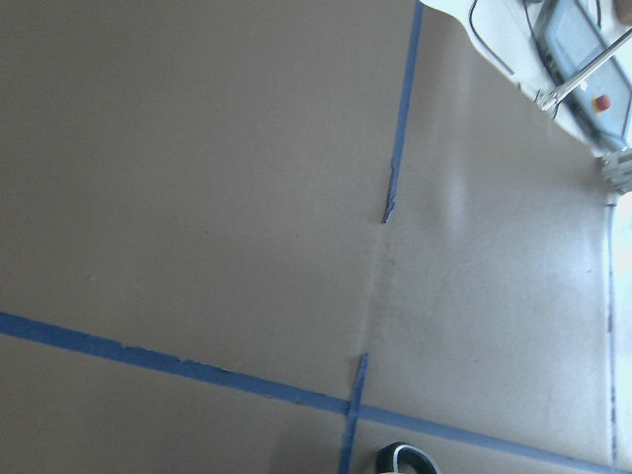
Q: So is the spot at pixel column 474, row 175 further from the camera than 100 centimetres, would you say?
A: no
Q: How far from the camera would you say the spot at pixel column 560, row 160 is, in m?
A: 0.618 metres
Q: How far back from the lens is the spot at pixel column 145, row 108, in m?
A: 0.281 metres
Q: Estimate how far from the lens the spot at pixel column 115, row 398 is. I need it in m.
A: 0.242 metres
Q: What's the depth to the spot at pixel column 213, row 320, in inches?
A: 11.3 inches
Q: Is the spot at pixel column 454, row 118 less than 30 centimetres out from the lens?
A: no
